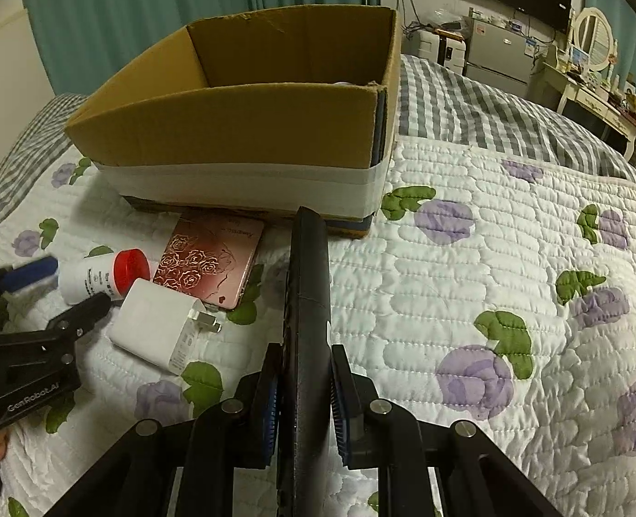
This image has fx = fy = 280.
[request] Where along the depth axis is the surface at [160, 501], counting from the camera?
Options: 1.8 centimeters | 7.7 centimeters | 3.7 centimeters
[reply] 3.7 centimeters
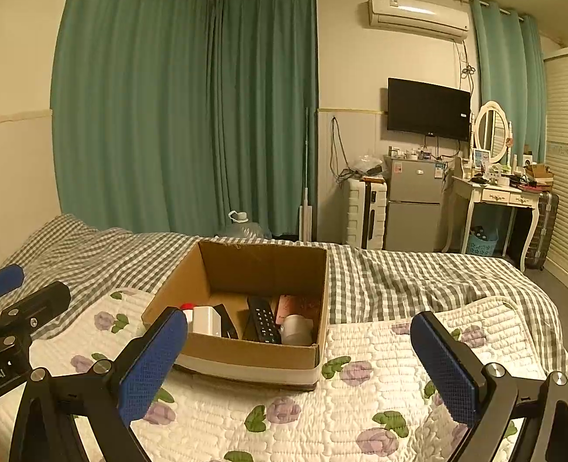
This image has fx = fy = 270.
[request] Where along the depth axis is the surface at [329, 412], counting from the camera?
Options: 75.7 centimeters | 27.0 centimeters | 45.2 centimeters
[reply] 27.0 centimeters
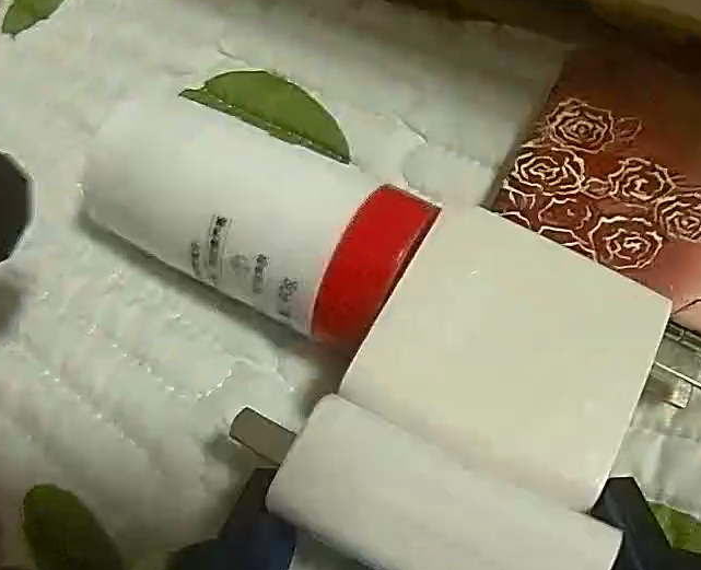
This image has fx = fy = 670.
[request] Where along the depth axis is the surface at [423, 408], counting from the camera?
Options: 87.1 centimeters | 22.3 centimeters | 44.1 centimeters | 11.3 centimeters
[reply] 11.3 centimeters
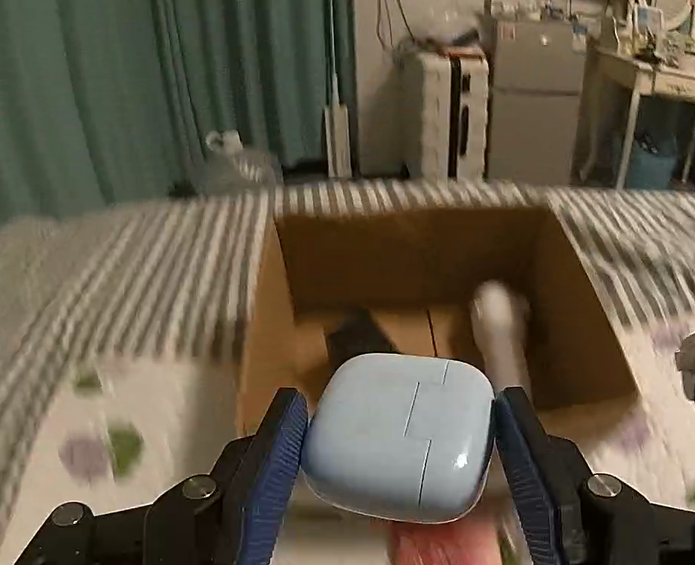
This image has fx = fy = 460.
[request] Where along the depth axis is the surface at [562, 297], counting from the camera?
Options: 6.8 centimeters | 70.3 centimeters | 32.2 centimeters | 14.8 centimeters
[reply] 32.2 centimeters
